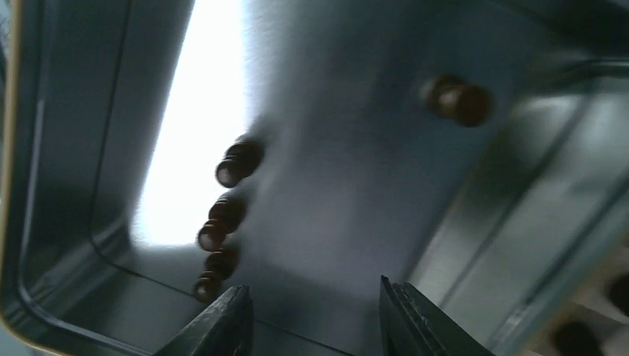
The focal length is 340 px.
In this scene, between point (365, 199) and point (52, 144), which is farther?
point (365, 199)

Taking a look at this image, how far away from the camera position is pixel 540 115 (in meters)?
0.135

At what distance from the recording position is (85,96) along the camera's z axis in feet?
0.418

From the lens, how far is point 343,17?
5.06 inches

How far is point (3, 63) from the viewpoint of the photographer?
0.501 feet

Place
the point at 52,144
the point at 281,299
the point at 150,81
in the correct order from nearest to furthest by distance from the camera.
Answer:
the point at 52,144
the point at 150,81
the point at 281,299

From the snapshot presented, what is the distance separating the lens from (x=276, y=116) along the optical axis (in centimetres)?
14.3

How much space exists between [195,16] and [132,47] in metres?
0.029

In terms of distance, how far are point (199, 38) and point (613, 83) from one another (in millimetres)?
158

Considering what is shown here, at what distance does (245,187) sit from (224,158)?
19mm

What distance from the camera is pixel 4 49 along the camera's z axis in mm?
148

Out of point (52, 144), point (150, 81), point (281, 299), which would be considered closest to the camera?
point (52, 144)

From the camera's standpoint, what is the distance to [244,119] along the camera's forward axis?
0.145 metres

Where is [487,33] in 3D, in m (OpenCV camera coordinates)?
(0.065, -0.055, 0.127)

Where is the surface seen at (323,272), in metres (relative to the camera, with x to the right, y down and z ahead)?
(0.005, 0.047, 0.168)

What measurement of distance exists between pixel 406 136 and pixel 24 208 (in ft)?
0.468

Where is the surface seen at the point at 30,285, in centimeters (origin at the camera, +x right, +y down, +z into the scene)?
(-11.0, 4.2, 13.0)

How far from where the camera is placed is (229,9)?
0.427 ft

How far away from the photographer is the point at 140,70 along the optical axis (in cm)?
14.0

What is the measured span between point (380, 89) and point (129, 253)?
0.483 feet

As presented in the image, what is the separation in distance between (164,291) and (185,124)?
9.1 centimetres

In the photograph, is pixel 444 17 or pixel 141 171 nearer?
pixel 444 17
